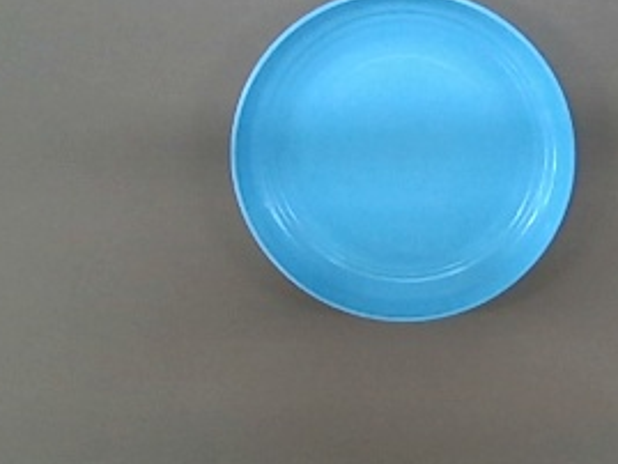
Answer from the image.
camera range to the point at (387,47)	50 cm.
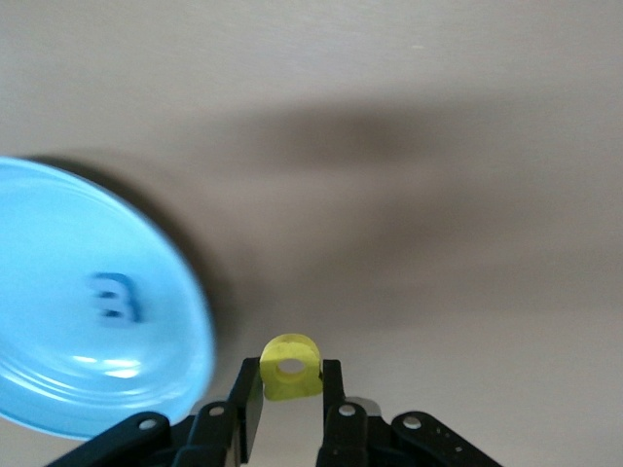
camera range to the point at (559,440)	26 cm.
